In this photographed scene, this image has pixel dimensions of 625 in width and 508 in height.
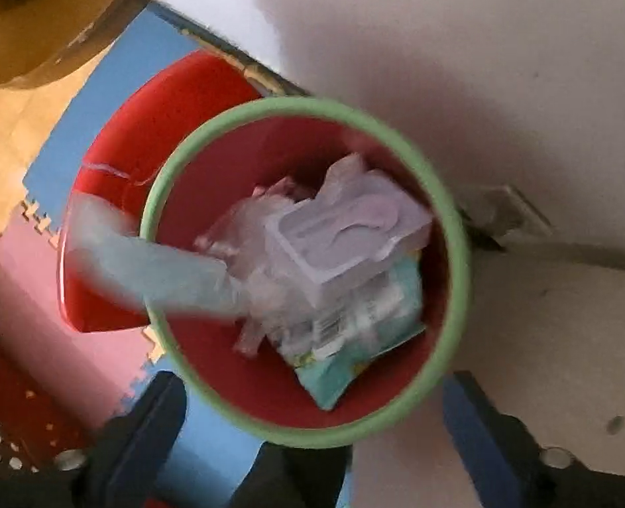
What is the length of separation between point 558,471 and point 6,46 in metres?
1.143

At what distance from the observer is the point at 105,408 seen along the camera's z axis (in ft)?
2.692

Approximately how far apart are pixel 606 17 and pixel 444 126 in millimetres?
256

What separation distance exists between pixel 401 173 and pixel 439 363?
14.1cm

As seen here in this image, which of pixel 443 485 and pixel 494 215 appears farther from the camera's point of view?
pixel 494 215

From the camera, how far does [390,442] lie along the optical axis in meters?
0.419

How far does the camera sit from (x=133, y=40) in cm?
75.7

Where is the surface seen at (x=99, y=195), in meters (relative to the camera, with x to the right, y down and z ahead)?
(-0.178, -0.050, 0.308)

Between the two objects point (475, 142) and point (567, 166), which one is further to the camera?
point (475, 142)

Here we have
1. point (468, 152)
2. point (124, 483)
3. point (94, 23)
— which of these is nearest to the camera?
point (124, 483)

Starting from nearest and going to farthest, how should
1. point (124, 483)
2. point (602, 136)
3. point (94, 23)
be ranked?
1. point (124, 483)
2. point (602, 136)
3. point (94, 23)

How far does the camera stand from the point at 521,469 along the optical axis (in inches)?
2.71

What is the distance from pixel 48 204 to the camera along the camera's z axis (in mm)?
811

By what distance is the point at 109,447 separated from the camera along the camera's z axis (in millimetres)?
74

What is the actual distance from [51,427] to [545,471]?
960 mm

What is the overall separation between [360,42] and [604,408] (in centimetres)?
33.5

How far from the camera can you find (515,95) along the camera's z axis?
228 mm

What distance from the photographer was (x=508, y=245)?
53.7 cm

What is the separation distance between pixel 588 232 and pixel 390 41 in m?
0.236

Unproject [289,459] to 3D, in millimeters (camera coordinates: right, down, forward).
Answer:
(-39, 353, 643)

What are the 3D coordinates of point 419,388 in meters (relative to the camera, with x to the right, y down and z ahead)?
(0.066, 0.083, 0.236)

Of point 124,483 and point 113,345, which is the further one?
point 113,345

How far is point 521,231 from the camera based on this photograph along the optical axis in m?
0.455
